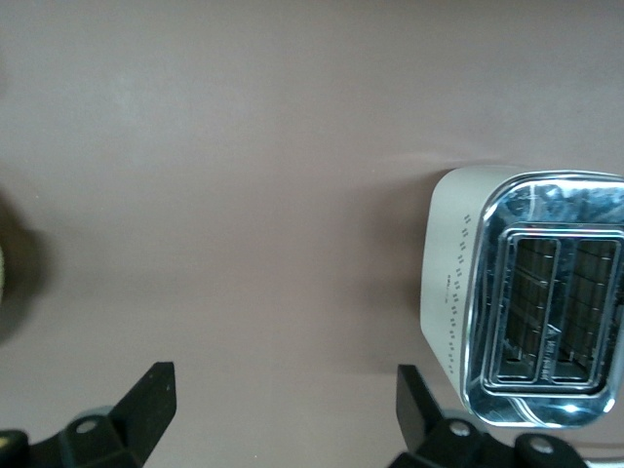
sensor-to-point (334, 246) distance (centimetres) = 51.1
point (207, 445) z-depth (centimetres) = 57.8
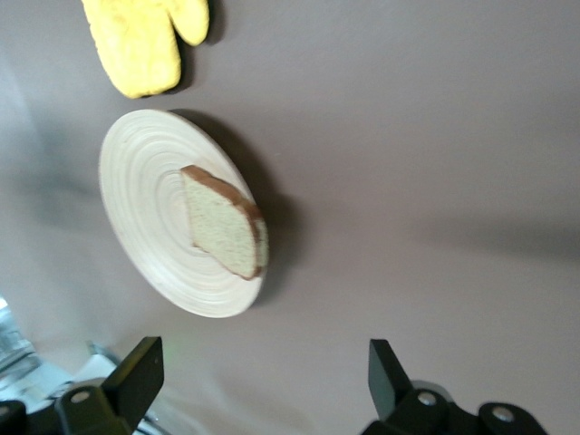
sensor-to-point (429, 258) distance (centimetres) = 34.4
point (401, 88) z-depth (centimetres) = 29.7
